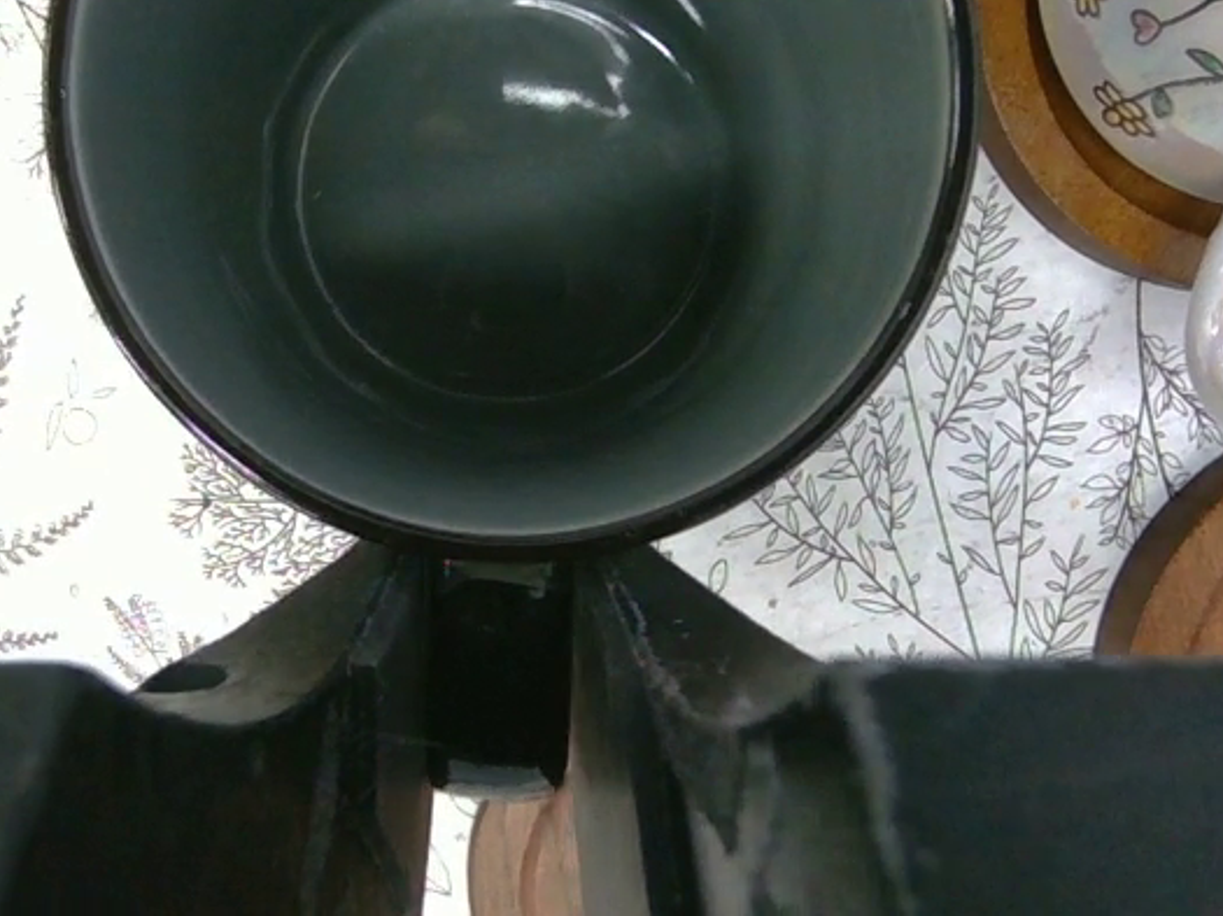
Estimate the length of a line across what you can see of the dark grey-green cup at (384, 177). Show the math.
Real size ~ 8.9 cm
Edges: (54, 177), (967, 177)
Size in pixels = 967 - 54 = 913 px
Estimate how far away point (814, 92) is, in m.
0.122
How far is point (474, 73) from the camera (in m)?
0.142
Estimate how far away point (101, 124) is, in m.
0.101
